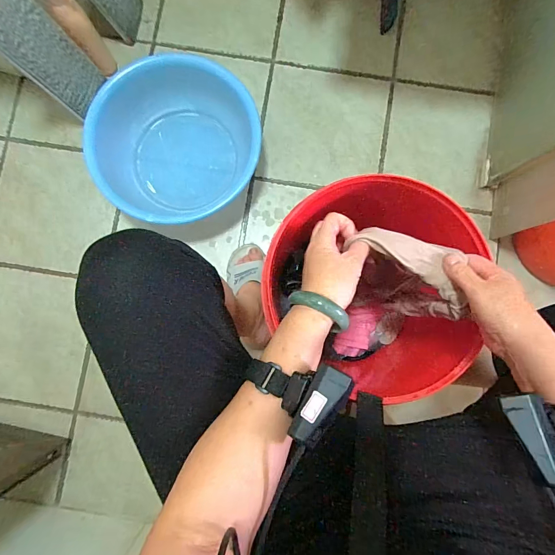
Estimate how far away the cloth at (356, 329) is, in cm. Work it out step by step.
Opposite edges: (364, 306), (346, 357)
Actual span ~ 10.6 cm
Span in pixels = sqrt((364 - 346)**2 + (357 - 306)**2) = 54 px
Focal length ~ 340 px
Depth = focal length * actual span / span in pixels = 340 * 10.6 / 54 = 66.7 cm
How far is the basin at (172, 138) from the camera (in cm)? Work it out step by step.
Opposite edges: (82, 137), (262, 137)
Actual span ~ 40.4 cm
Span in pixels = 262 - 82 = 180 px
Depth = focal length * actual span / span in pixels = 340 * 40.4 / 180 = 76.3 cm
